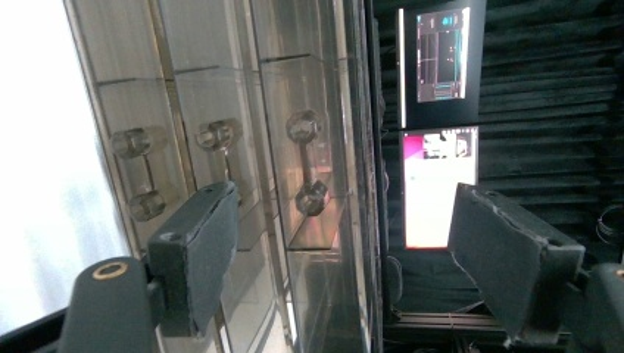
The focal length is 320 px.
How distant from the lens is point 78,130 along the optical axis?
0.393ft

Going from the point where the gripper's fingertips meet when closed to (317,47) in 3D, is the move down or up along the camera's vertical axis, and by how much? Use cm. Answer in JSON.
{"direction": "up", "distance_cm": 4.9}

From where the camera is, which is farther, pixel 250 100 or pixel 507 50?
pixel 507 50

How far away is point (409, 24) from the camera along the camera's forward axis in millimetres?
1427

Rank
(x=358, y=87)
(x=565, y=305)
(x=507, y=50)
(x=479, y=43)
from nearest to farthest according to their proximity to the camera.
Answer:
(x=565, y=305)
(x=358, y=87)
(x=479, y=43)
(x=507, y=50)

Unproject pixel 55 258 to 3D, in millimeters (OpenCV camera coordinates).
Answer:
(-90, 29, 111)

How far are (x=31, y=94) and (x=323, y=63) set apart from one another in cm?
9.6

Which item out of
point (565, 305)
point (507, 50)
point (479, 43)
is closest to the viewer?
point (565, 305)

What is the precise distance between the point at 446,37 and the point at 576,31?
0.700 m

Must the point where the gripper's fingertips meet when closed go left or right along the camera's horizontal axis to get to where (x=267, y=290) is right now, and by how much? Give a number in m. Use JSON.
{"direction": "left", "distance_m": 0.026}

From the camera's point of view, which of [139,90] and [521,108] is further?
[521,108]

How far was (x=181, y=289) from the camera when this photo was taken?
0.214ft

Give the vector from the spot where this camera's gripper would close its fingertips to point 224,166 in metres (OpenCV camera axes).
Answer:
(-0.041, -0.010, 0.006)

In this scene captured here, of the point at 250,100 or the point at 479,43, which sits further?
the point at 479,43

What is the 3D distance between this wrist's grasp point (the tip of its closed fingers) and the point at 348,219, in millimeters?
13

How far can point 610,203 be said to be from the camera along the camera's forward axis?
5.445ft

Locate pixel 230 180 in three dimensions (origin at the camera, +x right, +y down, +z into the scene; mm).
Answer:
(-30, 1, 116)

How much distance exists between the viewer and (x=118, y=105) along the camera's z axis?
12.2 centimetres

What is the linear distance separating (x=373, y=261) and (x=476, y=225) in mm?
48

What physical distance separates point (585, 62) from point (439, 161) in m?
0.902

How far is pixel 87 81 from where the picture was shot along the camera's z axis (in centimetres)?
12.2

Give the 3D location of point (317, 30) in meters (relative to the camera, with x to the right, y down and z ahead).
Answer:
(0.002, -0.048, 0.105)

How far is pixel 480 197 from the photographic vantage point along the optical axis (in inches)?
3.27

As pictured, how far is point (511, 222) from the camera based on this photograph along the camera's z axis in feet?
0.238

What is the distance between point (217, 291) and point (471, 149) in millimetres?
1565

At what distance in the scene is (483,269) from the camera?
0.080 metres

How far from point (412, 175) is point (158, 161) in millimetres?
1469
